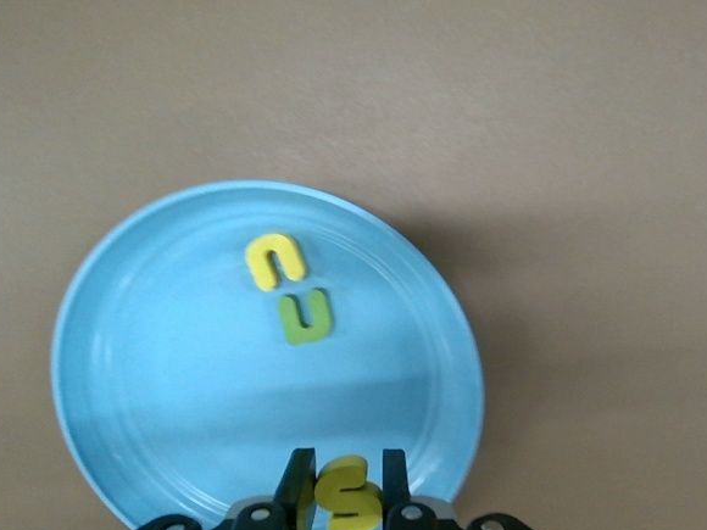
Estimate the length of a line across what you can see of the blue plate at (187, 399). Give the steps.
Real span ≈ 18.7 cm
Opposite edges: (52, 373), (466, 325)
Apparent span = √((466 - 52)² + (373 - 325)²) = 417 px
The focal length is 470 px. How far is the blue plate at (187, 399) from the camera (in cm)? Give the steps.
Distance from the camera = focal length × real span / apparent span = 470 × 18.7 / 417 = 21.1 cm
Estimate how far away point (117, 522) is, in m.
0.259
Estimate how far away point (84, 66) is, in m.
0.206
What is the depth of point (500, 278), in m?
0.221
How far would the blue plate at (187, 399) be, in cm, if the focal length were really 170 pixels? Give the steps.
Distance from the camera = focal length × real span / apparent span = 170 × 18.7 / 417 = 7.6 cm
